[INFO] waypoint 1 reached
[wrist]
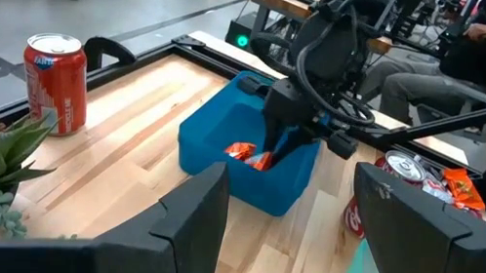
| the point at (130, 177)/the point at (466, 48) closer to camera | the point at (130, 177) |
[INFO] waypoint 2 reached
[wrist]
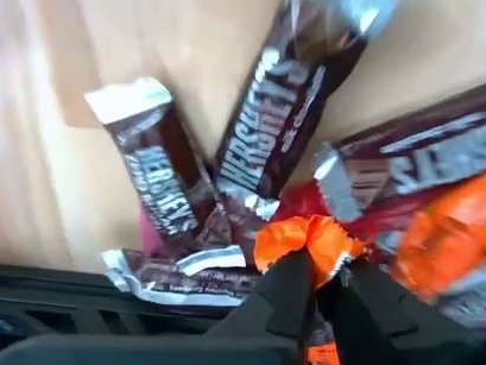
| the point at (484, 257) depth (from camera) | 0.1 m |
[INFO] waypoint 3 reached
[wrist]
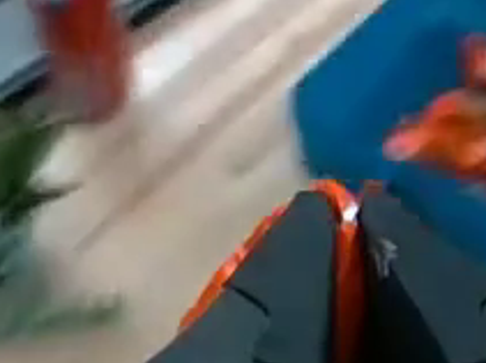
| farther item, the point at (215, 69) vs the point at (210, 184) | the point at (215, 69) |
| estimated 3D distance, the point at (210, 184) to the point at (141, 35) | 0.2 m |
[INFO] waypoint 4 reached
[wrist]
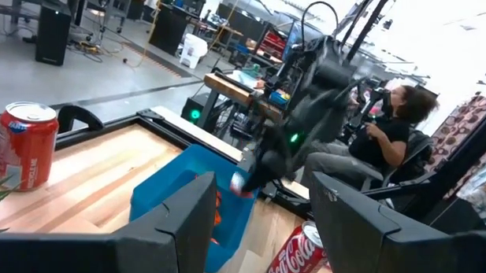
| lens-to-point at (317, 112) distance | 0.4 m |
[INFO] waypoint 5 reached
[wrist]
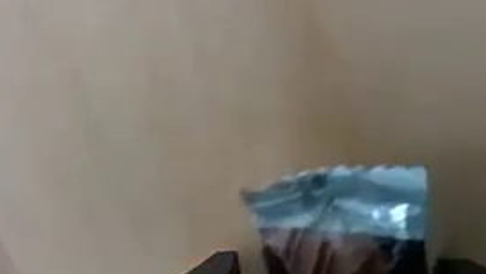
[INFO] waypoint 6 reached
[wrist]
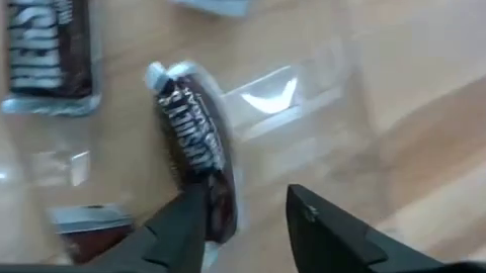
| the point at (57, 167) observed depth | 0.1 m |
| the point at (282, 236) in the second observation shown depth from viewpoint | 0.1 m |
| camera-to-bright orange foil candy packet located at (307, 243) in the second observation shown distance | 0.1 m |
